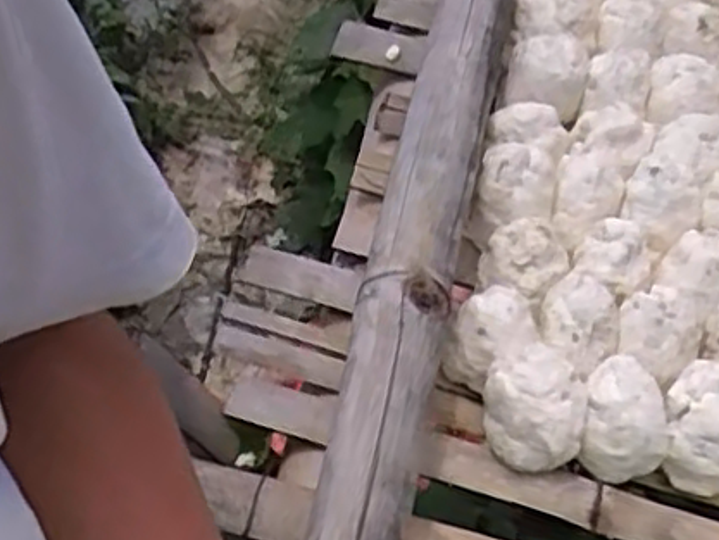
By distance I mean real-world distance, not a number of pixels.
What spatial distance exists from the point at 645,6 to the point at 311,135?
30.44 inches

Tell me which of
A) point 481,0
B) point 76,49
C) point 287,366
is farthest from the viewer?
point 481,0

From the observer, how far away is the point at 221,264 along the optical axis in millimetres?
1620

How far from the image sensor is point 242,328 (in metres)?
0.716

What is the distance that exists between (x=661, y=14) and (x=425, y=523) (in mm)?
497

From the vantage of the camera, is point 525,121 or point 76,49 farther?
point 525,121

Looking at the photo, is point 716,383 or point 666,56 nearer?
point 716,383

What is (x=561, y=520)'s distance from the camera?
2.203 feet

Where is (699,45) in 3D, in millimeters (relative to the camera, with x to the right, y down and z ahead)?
(291, -192, 878)

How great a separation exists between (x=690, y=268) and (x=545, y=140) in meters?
0.146

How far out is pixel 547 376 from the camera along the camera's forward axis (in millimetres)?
667

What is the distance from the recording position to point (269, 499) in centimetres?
64.9

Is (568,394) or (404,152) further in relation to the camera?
(404,152)

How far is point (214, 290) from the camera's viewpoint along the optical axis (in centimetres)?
162.8

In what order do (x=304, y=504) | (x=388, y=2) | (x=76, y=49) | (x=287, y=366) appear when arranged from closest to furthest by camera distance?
(x=76, y=49)
(x=304, y=504)
(x=287, y=366)
(x=388, y=2)

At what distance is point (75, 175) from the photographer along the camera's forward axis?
33.4cm

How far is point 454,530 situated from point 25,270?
392mm

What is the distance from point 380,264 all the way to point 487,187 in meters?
0.140

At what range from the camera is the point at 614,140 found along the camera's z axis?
2.641ft

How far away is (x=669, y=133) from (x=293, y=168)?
1022 mm

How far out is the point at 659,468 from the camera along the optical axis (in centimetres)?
69.8

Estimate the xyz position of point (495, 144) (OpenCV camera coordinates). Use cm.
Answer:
(10.4, -9.6, 78.0)

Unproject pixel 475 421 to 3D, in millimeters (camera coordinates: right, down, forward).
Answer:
(82, 107, 716)
